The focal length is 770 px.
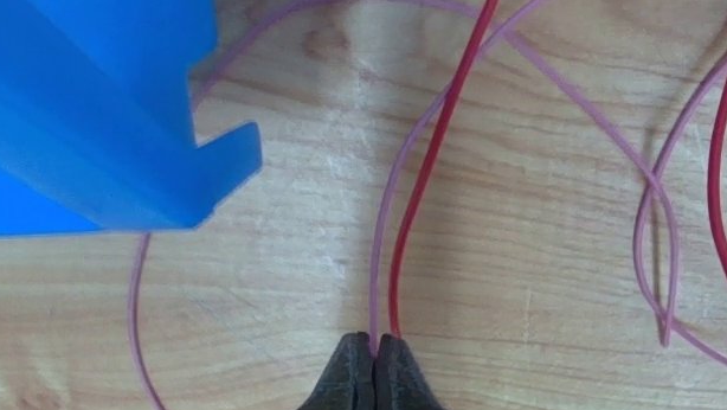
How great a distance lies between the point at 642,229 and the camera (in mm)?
149

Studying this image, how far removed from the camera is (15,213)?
0.10m

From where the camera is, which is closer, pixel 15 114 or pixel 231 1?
pixel 15 114

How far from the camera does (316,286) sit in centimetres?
16.3

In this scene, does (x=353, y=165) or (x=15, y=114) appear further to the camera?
(x=353, y=165)

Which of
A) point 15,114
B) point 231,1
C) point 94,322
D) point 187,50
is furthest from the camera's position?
point 94,322

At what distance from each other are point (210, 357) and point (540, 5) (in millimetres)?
101

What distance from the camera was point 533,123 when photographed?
14.7cm

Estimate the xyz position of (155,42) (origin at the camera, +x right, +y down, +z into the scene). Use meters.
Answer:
(-0.030, -0.023, 0.114)

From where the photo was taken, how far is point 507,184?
5.94 inches

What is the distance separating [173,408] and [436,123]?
0.294ft

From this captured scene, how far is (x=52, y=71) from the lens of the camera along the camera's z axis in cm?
7.0

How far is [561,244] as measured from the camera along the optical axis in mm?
153

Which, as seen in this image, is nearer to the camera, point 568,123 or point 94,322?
point 568,123

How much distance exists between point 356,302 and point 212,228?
3.4 cm

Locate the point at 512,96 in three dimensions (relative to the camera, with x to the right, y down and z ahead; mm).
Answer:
(28, -20, 146)

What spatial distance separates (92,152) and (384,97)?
79 mm

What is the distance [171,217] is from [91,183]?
0.58 inches

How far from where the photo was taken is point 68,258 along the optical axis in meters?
0.17

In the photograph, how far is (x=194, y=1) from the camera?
0.445 feet

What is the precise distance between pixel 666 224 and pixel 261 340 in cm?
8.8

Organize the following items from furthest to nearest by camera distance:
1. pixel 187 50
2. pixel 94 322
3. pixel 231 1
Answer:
pixel 94 322 → pixel 231 1 → pixel 187 50

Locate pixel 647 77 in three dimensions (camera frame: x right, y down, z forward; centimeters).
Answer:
(5.2, -2.3, 14.2)
